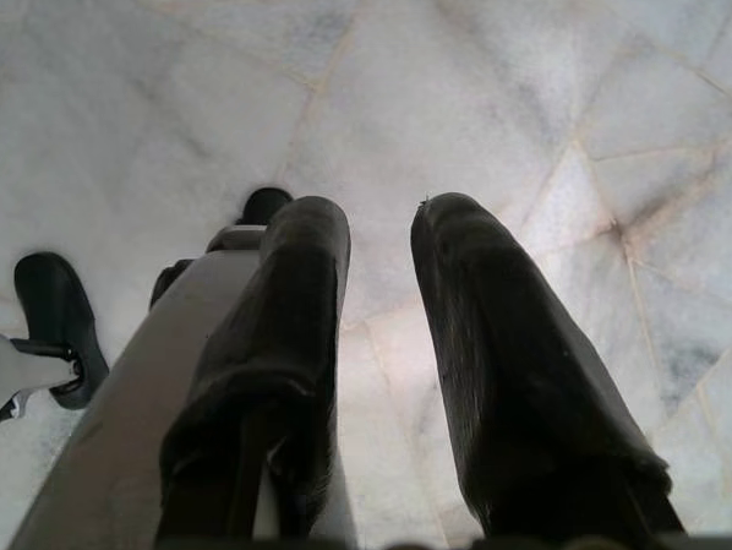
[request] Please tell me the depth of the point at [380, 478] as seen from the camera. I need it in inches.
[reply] It's 27 in away.
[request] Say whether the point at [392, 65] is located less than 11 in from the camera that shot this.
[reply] No.
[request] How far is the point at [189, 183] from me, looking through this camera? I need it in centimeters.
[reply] Estimated at 59 cm.
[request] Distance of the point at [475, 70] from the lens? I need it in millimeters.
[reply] I'd estimate 596 mm.
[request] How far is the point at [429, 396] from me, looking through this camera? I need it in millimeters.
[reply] About 669 mm from the camera.
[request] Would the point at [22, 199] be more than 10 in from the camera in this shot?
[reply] Yes.
